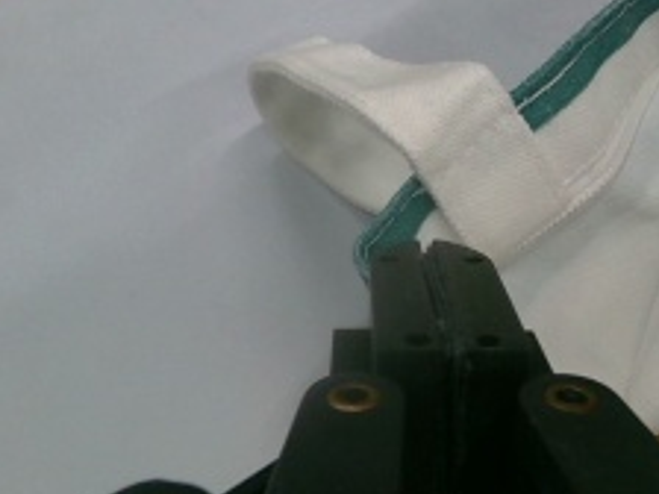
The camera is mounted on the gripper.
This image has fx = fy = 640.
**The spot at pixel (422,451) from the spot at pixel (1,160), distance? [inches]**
5.9 in

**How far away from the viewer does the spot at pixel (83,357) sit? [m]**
0.158 m

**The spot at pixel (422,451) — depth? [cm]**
7.8 cm

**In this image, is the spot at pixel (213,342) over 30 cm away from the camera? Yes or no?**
no

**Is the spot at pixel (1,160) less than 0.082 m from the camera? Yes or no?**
no

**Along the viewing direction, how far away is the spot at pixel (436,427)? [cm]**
7.8 cm

